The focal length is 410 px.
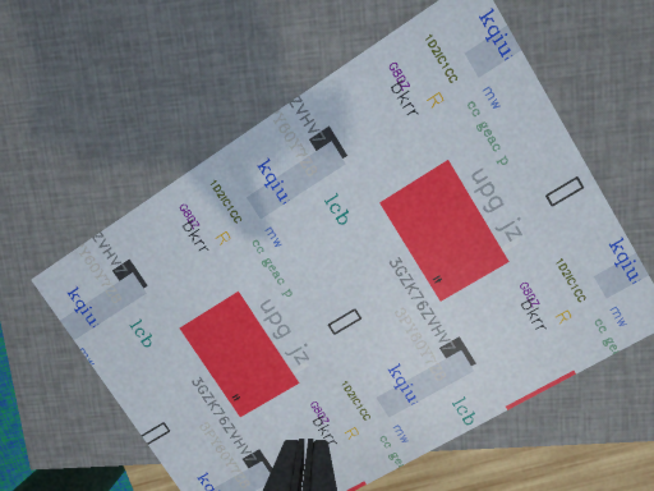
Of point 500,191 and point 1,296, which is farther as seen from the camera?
point 1,296

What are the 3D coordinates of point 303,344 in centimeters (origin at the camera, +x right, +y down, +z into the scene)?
(-1.4, 5.7, 23.6)

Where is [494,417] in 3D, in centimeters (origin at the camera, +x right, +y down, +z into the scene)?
(9.6, 9.9, 23.5)

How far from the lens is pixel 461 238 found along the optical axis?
8.75 inches

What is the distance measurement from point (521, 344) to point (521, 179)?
9.1 cm

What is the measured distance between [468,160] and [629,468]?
19.9cm

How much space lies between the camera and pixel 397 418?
0.783 feet

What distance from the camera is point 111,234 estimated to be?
0.235 m

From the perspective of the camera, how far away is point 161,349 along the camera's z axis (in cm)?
24.2

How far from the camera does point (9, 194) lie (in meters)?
0.236

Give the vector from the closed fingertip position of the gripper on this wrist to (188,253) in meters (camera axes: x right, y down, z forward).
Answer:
(-0.073, -0.058, 0.106)

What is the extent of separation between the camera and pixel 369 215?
224 mm

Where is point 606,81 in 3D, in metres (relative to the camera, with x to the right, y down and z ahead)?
(0.141, -0.083, 0.207)

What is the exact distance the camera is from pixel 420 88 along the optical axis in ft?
0.700

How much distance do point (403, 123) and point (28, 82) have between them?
207 millimetres

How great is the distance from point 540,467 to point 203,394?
0.202 metres

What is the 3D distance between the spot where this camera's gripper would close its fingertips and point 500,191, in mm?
162

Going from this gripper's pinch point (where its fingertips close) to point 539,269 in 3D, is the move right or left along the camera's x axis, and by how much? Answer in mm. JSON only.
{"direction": "right", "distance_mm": 122}

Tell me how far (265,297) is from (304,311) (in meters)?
0.024

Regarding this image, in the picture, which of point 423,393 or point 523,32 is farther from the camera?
point 423,393

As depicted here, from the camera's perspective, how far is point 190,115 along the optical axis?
0.223 metres

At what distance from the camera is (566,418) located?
232 mm

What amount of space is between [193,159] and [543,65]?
0.622 ft

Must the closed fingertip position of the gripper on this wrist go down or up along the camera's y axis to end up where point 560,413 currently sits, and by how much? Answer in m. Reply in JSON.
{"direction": "down", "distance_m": 0.032}
